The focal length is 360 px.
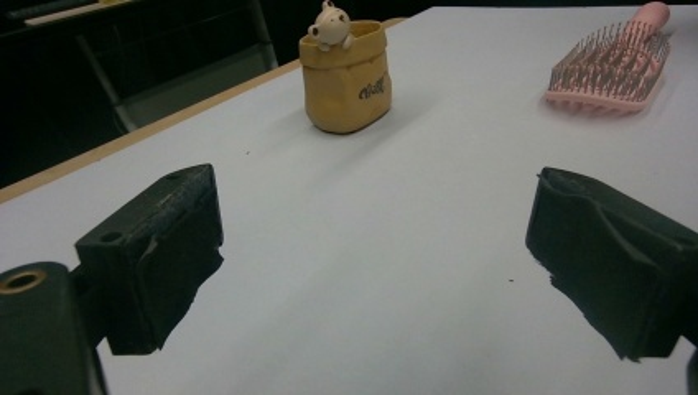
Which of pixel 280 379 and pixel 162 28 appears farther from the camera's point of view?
pixel 162 28

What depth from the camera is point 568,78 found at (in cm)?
30.1

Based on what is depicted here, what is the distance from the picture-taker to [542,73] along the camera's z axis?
361 mm

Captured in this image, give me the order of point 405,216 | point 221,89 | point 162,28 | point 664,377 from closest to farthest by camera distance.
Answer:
point 664,377, point 405,216, point 162,28, point 221,89

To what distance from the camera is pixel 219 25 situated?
1.728m

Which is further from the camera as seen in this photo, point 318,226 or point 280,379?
point 318,226

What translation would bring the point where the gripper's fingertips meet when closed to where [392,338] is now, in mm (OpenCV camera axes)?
(10, 62, 52)

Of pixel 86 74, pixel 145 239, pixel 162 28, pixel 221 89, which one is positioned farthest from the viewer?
pixel 221 89

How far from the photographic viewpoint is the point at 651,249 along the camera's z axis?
6.2 centimetres

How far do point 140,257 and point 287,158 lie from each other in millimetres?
249

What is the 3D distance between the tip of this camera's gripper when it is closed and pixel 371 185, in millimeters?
149

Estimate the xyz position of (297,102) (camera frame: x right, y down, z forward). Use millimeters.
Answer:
(-59, -108, 407)

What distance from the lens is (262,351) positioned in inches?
6.64

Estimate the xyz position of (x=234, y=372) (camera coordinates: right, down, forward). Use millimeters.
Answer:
(-52, 80, 162)

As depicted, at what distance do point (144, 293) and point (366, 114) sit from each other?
27.4 centimetres

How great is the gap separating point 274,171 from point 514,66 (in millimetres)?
285

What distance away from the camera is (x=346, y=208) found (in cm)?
24.3

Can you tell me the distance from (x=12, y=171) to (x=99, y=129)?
1.110 feet

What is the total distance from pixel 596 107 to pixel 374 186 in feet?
0.658

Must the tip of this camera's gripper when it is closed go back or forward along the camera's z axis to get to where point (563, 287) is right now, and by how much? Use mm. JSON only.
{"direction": "back", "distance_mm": 29}

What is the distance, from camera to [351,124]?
0.316 metres

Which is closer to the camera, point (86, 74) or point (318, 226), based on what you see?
point (318, 226)

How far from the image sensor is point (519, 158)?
256 millimetres

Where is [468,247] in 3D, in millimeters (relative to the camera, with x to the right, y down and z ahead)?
(66, 28, 199)

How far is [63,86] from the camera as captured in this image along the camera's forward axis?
1345 millimetres

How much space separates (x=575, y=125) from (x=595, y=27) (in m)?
0.256

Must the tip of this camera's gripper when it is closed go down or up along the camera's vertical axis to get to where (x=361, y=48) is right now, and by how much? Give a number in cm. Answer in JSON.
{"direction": "up", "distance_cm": 12.3}
